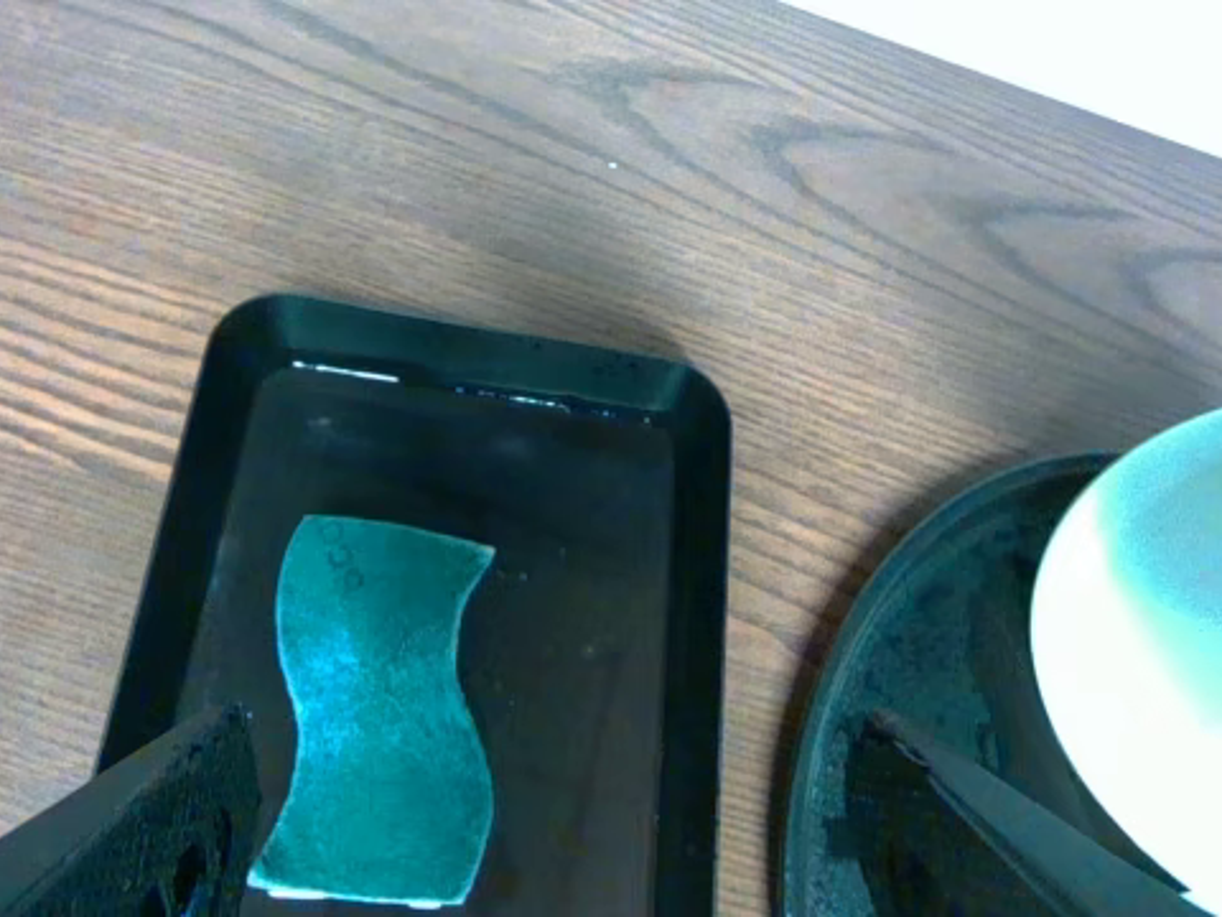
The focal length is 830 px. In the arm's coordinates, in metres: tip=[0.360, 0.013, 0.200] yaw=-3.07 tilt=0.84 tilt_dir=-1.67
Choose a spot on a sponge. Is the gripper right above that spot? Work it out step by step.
Sponge: at (380, 831)
Where the gripper would land: (442, 767)
Error right in the picture: about -0.017 m
Error up in the picture: about -0.019 m
Picture right, in the arm's axes = (cos(yaw), sin(yaw)) = (cos(-3.07), sin(-3.07)) = (-0.997, -0.072)
Picture up, in the arm's axes = (-sin(yaw), cos(yaw)) = (0.072, -0.997)
Move = error right * picture right + error up * picture up = -0.017 * (-0.997, -0.072) + (-0.019) * (0.072, -0.997) = (0.016, 0.020) m
New position = tip + move = (0.360, 0.013) + (0.016, 0.020) = (0.376, 0.033) m
Length of the move = sqrt(0.016^2 + 0.020^2) = 0.026 m
Lined up (within 0.02 m)? 0.026 >= 0.02, so no
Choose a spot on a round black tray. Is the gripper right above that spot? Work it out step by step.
Round black tray: at (930, 653)
Where the gripper would land: (442, 767)
Error right in the picture: about 0.192 m
Error up in the picture: about 0.044 m
Picture right, in the arm's axes = (cos(yaw), sin(yaw)) = (cos(-3.07), sin(-3.07)) = (-0.997, -0.072)
Picture up, in the arm's axes = (-sin(yaw), cos(yaw)) = (0.072, -0.997)
Move = error right * picture right + error up * picture up = 0.192 * (-0.997, -0.072) + 0.044 * (0.072, -0.997) = (-0.188, -0.058) m
New position = tip + move = (0.360, 0.013) + (-0.188, -0.058) = (0.172, -0.045) m
Length of the move = sqrt((-0.188)^2 + (-0.058)^2) = 0.197 m
Lined up (within 0.02 m)? 0.197 >= 0.02, so no
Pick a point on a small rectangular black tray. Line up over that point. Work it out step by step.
Small rectangular black tray: at (523, 444)
Where the gripper would land: (442, 767)
Error right in the picture: about 0.027 m
Error up in the picture: about 0.121 m
Picture right, in the arm's axes = (cos(yaw), sin(yaw)) = (cos(-3.07), sin(-3.07)) = (-0.997, -0.072)
Picture up, in the arm's axes = (-sin(yaw), cos(yaw)) = (0.072, -0.997)
Move = error right * picture right + error up * picture up = 0.027 * (-0.997, -0.072) + 0.121 * (0.072, -0.997) = (-0.018, -0.123) m
New position = tip + move = (0.360, 0.013) + (-0.018, -0.123) = (0.342, -0.110) m
Length of the move = sqrt((-0.018)^2 + (-0.123)^2) = 0.124 m
Lined up before moving (within 0.02 m)? 0.124 >= 0.02, so no
